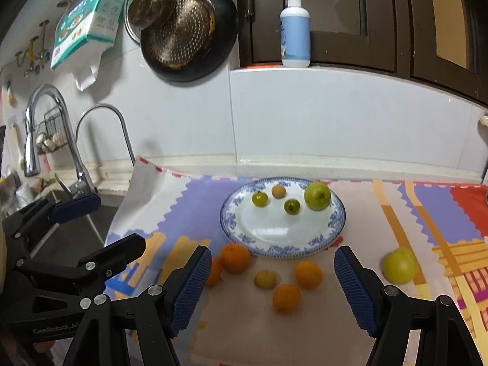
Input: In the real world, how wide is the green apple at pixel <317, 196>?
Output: 49 millimetres
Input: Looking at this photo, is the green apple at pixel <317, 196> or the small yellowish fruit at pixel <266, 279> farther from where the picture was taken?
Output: the green apple
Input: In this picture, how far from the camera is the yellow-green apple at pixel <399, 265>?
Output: 215 millimetres
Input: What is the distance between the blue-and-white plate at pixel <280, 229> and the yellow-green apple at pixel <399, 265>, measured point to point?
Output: 192 millimetres
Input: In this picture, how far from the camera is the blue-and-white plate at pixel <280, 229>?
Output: 335 millimetres
